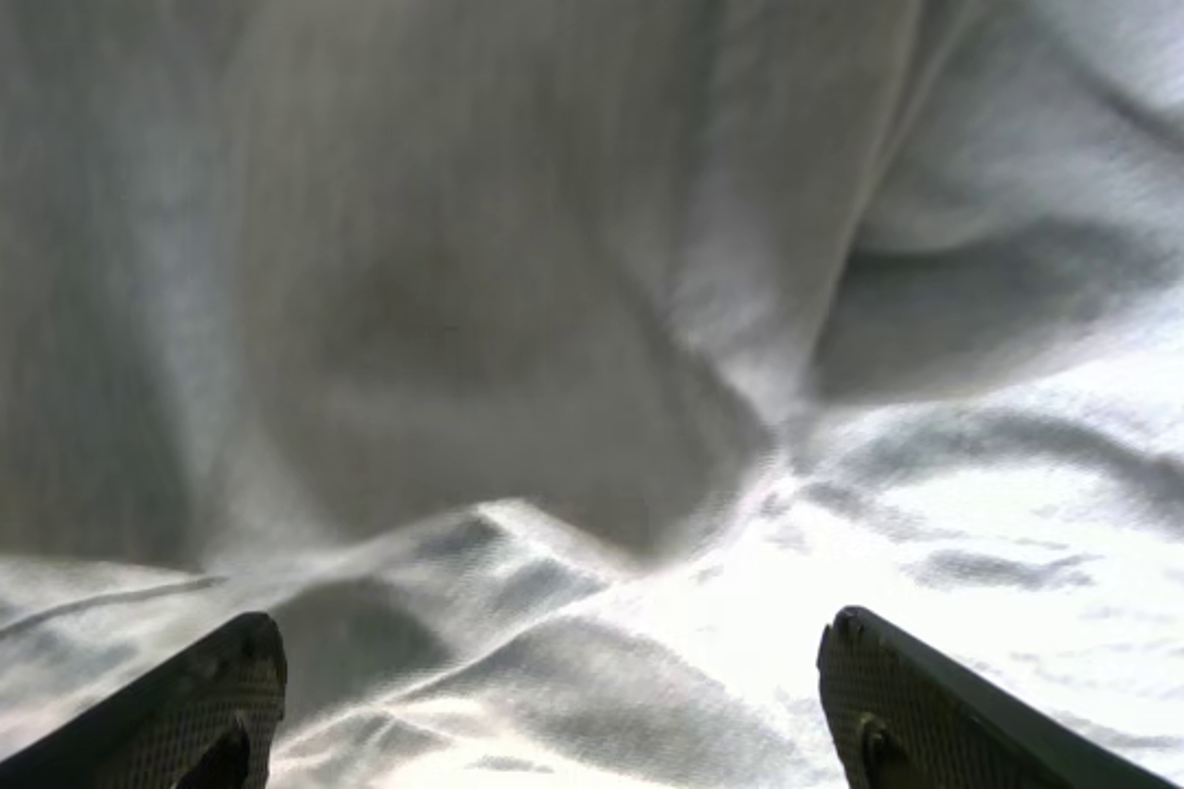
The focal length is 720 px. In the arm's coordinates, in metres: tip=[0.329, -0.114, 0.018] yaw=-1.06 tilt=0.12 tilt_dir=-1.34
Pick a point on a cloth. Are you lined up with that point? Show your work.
Cloth: at (540, 338)
Where the gripper would land: (530, 517)
Error right in the picture ≈ 0.002 m
Error up in the picture ≈ 0.032 m
Picture right, in the arm's axes = (cos(yaw), sin(yaw)) = (cos(-1.06), sin(-1.06)) = (0.489, -0.872)
Picture up, in the arm's axes = (-sin(yaw), cos(yaw)) = (0.872, 0.489)
Move = error right × picture right + error up × picture up = 0.002 × (0.489, -0.872) + 0.032 × (0.872, 0.489) = (0.029, 0.014) m
Target = tip + move = (0.329, -0.114) + (0.029, 0.014) = (0.358, -0.100) m
Length of the move = √(0.029² + 0.014²) = 0.032 m
Lined up (within 0.02 m)? 0.032 ≥ 0.02, so no
